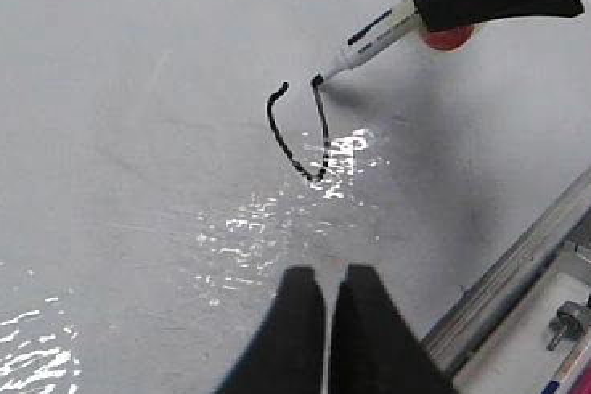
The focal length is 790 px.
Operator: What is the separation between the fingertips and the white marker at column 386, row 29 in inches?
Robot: 11.3
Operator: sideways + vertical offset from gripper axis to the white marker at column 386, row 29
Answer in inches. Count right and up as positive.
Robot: [1.3, -1.3]
